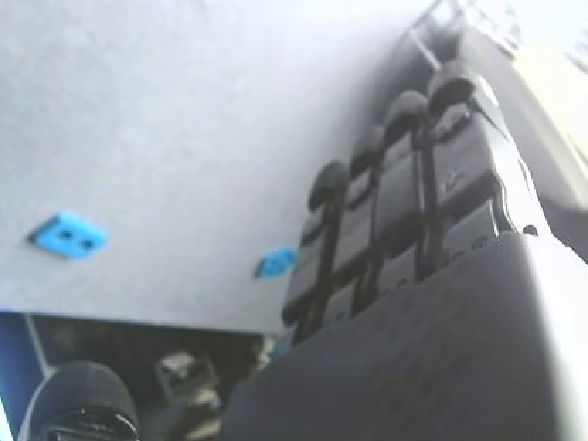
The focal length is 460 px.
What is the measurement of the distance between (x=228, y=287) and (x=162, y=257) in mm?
125

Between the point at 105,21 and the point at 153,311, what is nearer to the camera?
the point at 105,21

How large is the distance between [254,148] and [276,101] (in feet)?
0.15

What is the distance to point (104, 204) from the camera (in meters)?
0.34

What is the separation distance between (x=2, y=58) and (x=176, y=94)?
9.3 centimetres

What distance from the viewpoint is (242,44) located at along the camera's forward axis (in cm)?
29.7

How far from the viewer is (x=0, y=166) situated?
277 millimetres

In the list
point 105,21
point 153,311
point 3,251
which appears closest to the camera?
point 105,21

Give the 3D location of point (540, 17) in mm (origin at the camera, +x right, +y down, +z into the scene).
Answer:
(239, -197, 444)

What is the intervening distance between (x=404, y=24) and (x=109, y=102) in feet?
0.72

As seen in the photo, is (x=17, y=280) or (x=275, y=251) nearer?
(x=17, y=280)

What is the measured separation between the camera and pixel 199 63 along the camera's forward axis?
29.3 centimetres

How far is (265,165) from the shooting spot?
0.40 metres

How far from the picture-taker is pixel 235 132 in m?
0.35

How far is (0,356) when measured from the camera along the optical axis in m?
0.59

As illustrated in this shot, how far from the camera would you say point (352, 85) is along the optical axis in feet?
1.25

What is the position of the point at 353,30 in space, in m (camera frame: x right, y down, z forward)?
(0.042, -0.134, 0.335)

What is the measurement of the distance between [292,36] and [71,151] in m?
0.15

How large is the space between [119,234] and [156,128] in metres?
0.10

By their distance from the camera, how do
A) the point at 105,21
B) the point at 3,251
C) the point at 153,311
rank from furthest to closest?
the point at 153,311, the point at 3,251, the point at 105,21

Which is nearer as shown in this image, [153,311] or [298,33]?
[298,33]

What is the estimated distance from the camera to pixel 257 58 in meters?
0.31

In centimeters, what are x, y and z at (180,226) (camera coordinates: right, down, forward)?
(-9.6, 0.5, 40.4)
